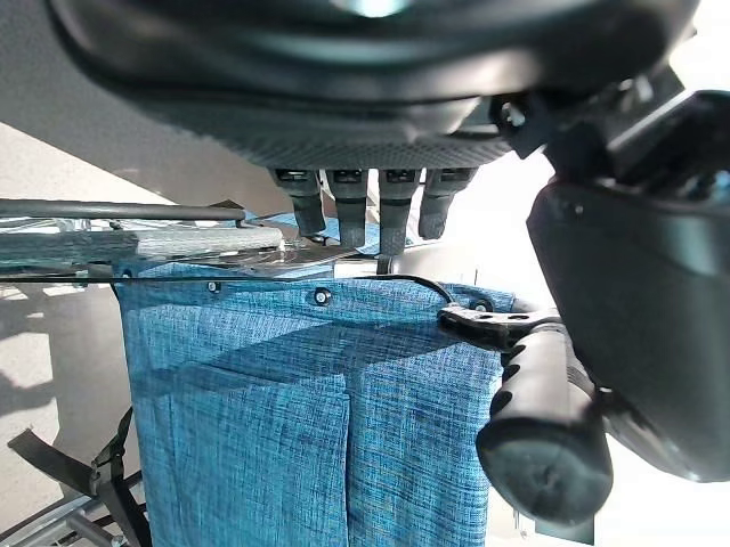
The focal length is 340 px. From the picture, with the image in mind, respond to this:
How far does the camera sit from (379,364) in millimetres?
313

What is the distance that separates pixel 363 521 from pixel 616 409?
1.012 feet

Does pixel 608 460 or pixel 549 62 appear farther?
pixel 608 460

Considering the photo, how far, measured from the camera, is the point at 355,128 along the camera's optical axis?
61 mm

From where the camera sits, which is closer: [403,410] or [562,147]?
[562,147]

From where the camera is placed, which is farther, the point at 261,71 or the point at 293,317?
the point at 293,317

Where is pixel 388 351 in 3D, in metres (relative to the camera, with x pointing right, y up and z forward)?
(0.006, -0.059, 0.311)

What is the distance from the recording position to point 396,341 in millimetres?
309

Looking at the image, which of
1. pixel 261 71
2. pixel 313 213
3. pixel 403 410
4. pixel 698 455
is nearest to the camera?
pixel 261 71

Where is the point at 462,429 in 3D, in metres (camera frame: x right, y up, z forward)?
(0.064, -0.112, 0.272)

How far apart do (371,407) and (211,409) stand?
0.19m

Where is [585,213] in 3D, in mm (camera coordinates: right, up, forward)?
(36, 13, 61)

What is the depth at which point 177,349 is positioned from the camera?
391mm

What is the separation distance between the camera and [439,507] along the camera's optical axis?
281 millimetres

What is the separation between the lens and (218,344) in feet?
1.22

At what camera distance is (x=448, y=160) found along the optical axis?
79 mm

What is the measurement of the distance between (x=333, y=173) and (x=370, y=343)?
22.2 centimetres

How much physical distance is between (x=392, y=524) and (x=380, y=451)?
0.208 ft

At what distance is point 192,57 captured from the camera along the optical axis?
0.05m

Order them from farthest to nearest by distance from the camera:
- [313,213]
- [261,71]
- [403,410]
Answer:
1. [403,410]
2. [313,213]
3. [261,71]

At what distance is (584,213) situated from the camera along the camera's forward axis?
6.2 cm

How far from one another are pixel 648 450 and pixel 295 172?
0.12 m

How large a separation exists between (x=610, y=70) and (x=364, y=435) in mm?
314
